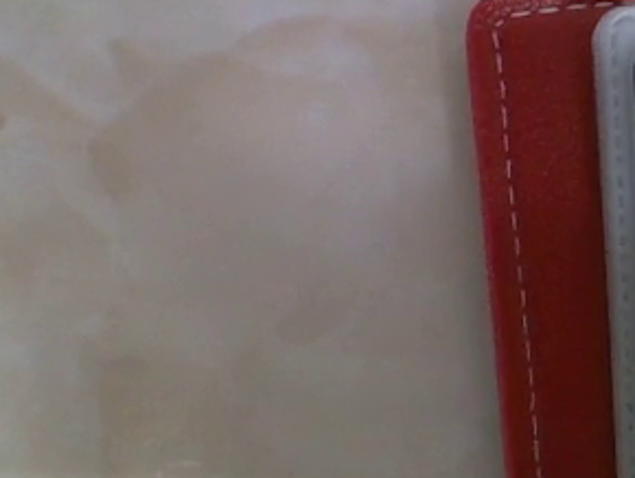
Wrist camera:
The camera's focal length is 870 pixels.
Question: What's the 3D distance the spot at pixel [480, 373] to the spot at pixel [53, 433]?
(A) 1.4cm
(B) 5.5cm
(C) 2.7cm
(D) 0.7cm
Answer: B

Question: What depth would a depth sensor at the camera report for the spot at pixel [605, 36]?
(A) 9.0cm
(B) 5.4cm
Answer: A

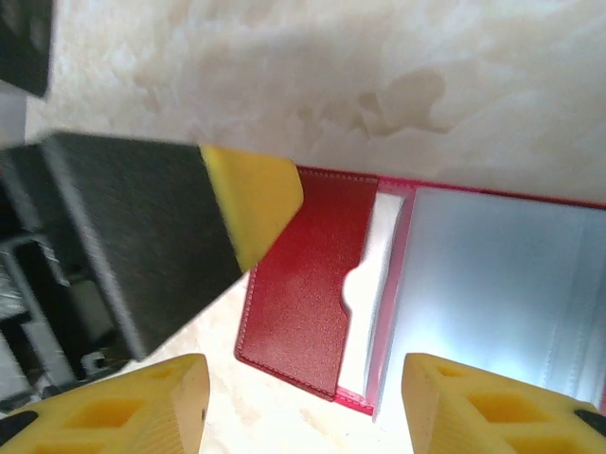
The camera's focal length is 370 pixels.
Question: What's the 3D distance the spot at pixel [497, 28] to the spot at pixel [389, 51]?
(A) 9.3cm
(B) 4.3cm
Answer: B

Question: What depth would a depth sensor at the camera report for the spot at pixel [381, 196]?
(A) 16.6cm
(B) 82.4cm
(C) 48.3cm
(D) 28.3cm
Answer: A

